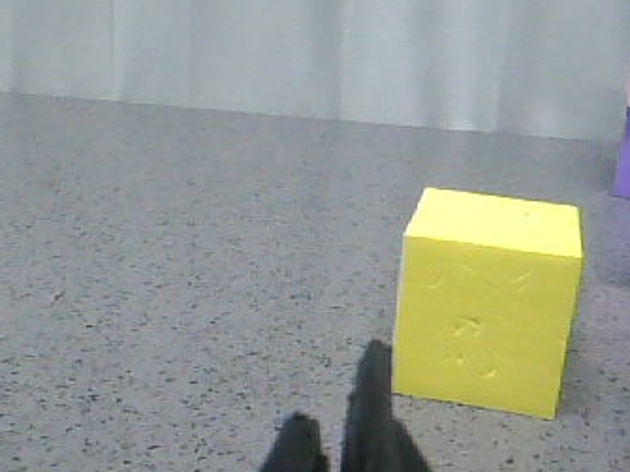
**Set the gripper width for the yellow cube: how wide is it?
A. 91 millimeters B. 59 millimeters C. 140 millimeters**
B

**How far back from the lens is the yellow cube?
A. 310 millimeters B. 177 millimeters C. 956 millimeters D. 545 millimeters**
A

